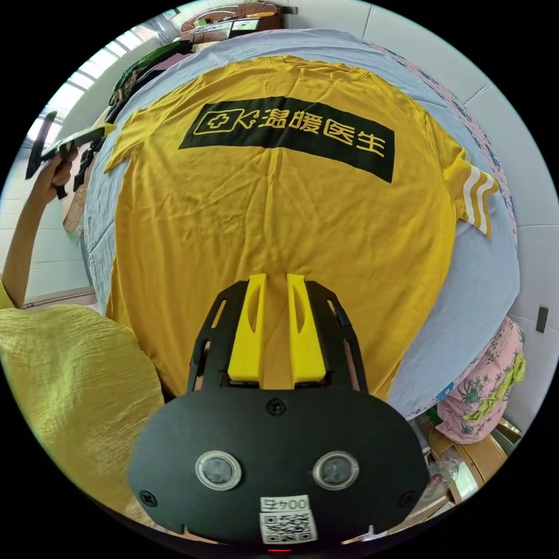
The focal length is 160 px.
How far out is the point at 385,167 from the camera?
160 mm

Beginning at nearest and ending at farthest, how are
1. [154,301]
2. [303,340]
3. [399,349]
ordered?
[303,340], [399,349], [154,301]

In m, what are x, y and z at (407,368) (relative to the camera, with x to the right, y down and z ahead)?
(0.206, 0.136, 0.196)

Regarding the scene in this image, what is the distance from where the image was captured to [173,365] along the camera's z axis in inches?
8.83

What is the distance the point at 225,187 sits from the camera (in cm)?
18.1

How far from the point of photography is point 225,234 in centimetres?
18.9

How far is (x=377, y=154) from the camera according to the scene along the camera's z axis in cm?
15.7

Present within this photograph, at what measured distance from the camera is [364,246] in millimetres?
175

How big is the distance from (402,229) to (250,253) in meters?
0.197

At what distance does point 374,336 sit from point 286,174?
230 mm

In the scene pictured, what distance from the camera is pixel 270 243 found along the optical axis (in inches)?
7.31

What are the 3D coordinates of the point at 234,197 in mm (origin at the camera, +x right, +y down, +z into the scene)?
(-57, -110, 182)

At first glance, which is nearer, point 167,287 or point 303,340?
point 303,340

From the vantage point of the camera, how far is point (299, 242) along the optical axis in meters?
0.182

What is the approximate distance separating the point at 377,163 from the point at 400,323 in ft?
0.706

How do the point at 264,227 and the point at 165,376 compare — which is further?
the point at 165,376

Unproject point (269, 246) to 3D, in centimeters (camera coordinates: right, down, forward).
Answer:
(-1.3, -4.6, 18.6)

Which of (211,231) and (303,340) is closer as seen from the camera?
(303,340)

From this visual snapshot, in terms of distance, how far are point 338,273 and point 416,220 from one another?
13.7 cm

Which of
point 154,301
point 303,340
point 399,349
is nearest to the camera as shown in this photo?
point 303,340

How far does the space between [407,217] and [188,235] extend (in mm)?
295

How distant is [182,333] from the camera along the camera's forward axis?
211 mm

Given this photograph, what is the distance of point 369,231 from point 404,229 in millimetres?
54
